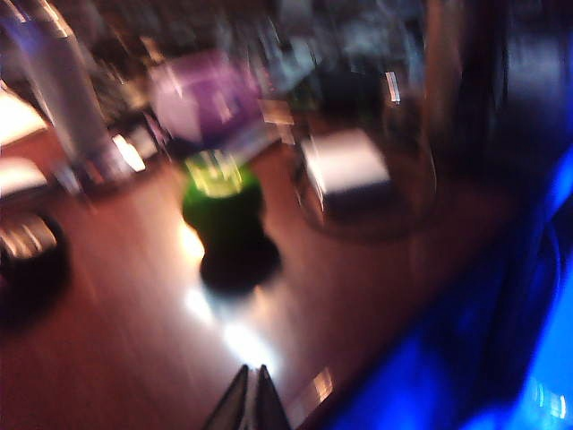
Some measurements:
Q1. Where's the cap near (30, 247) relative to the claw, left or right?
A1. left

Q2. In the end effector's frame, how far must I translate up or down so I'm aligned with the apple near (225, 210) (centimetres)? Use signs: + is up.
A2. -10.5

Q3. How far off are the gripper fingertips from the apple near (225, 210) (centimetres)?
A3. 27.4

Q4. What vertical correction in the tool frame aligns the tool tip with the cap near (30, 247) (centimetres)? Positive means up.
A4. -14.0

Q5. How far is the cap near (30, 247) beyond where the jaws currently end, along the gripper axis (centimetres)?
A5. 23.5

